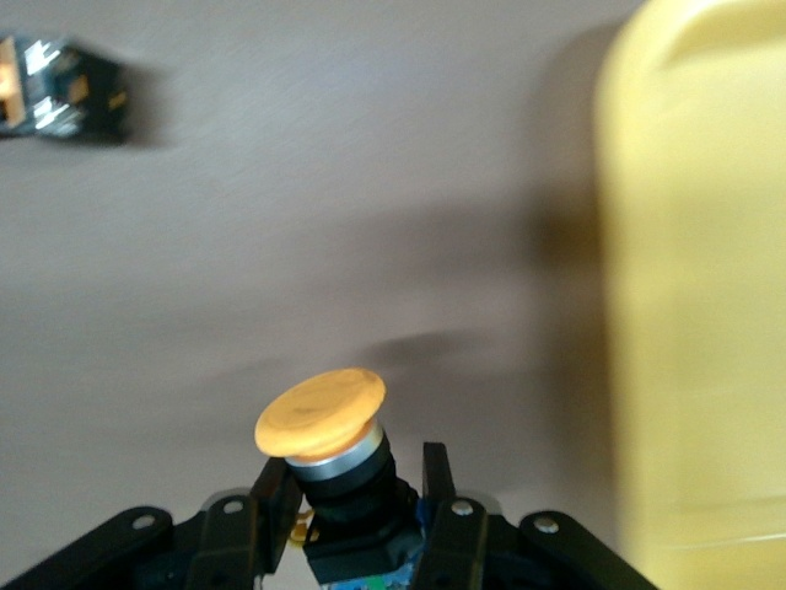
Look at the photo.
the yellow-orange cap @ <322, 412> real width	3.9 cm
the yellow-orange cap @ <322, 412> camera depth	13.6 cm
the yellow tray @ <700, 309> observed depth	19.5 cm
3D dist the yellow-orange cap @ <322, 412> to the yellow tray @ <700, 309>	16.1 cm
